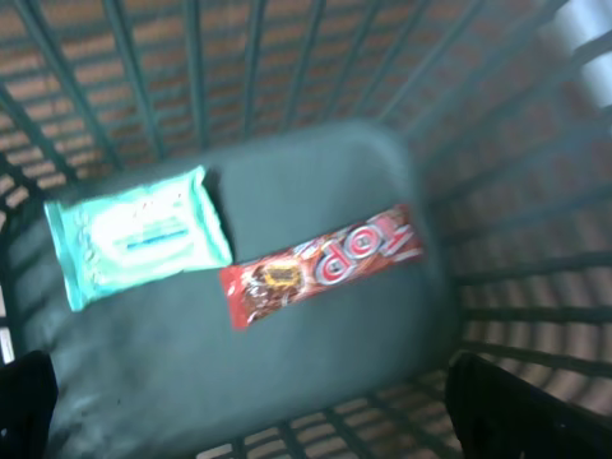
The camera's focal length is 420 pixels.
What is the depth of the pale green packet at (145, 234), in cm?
33.0
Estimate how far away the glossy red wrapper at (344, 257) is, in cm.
35.8
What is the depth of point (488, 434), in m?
0.08
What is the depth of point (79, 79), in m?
0.23
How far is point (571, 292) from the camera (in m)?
0.24
